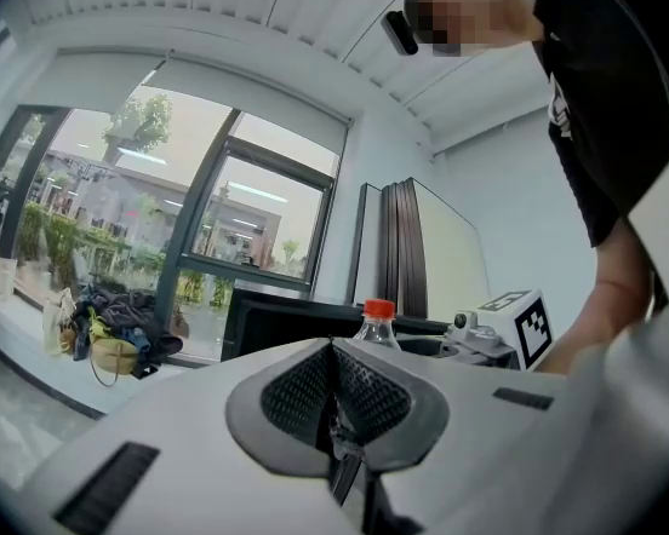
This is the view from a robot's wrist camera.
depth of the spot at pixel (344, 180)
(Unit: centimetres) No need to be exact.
124 centimetres
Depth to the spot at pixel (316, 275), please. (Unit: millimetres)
1251 millimetres
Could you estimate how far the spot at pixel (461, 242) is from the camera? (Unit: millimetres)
1036 millimetres
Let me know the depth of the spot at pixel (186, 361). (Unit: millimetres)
884 millimetres
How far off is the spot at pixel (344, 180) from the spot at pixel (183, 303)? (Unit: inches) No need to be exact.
53 inches
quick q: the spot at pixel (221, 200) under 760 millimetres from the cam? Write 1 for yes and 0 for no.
0
